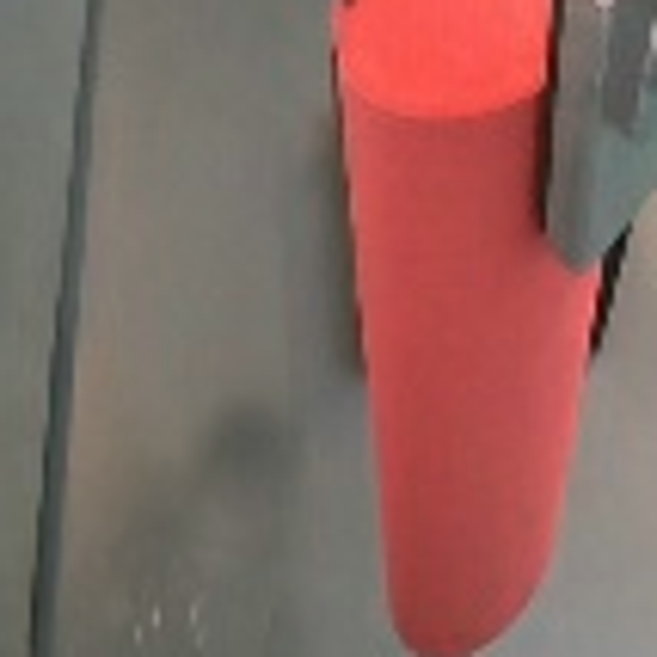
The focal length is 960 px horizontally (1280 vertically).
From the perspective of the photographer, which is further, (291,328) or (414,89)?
(291,328)

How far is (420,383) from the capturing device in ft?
0.524

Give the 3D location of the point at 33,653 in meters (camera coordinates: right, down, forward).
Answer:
(-0.100, 0.084, 0.348)

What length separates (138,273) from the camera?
1.401ft

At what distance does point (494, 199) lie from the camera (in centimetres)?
12.8

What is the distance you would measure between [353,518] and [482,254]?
242 millimetres

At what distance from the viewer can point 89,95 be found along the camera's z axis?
48.1 cm

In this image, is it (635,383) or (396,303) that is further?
(635,383)

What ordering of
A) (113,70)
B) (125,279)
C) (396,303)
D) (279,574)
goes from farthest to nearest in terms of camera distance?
(113,70) → (125,279) → (279,574) → (396,303)

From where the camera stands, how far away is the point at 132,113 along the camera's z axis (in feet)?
1.558

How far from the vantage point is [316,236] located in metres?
0.437

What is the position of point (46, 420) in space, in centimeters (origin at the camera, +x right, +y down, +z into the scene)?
(-10.5, 2.6, 37.9)

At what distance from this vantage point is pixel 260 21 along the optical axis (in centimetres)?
50.9

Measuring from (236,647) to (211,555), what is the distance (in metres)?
0.029

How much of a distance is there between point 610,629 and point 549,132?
0.835ft

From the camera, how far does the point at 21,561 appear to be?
1.142 feet

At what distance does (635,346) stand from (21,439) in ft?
0.817

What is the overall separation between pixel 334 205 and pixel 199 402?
0.323ft

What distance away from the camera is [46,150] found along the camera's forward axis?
1.434 ft

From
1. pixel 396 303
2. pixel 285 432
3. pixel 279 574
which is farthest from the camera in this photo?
pixel 285 432

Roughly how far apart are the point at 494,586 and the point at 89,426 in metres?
0.225

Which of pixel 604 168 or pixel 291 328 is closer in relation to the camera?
pixel 604 168

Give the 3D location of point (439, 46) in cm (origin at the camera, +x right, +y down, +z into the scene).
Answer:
(1.5, -2.8, 12.4)
